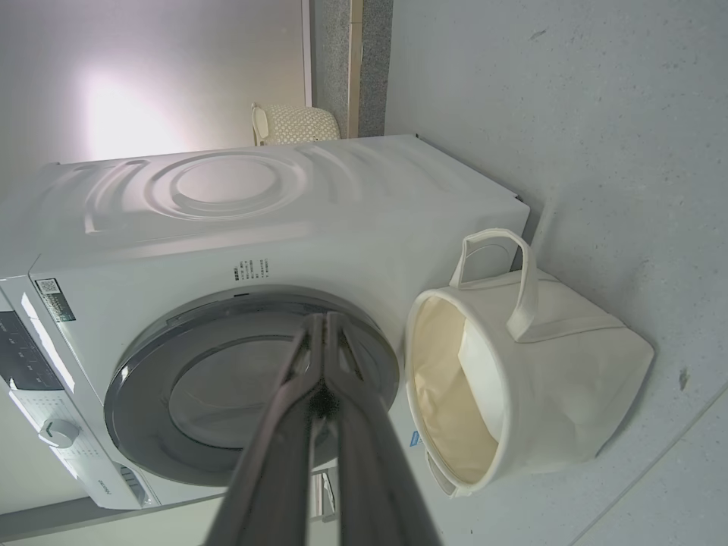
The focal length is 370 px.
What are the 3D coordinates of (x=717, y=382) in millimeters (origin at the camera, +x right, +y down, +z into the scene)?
(368, 114, 413)

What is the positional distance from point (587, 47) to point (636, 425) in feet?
1.553

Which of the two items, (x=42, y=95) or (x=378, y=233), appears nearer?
(x=378, y=233)

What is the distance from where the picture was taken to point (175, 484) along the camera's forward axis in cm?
71.4

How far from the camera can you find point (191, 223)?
20.18 inches

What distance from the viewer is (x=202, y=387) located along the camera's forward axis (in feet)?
1.968

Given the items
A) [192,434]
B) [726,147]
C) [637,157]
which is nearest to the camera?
[726,147]

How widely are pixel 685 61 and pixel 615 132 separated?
96mm

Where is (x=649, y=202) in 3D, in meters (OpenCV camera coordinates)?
(0.320, -0.079, 0.447)

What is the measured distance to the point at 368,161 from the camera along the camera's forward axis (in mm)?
727

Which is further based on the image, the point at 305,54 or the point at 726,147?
the point at 305,54

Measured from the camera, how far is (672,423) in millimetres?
452

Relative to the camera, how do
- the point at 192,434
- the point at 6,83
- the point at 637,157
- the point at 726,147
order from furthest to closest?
the point at 6,83
the point at 192,434
the point at 637,157
the point at 726,147

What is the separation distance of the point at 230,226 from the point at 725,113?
0.555 m

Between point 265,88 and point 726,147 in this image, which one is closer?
point 726,147

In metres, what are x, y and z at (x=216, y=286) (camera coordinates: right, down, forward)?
(-0.202, 0.019, 0.494)

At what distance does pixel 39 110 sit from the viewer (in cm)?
101.5

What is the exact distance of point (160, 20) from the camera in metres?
1.051

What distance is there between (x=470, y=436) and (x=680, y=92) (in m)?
0.557

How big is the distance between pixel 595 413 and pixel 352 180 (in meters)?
0.481

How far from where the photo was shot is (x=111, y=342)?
475 millimetres

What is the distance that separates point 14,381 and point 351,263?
0.510 metres

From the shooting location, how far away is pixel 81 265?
0.411 metres
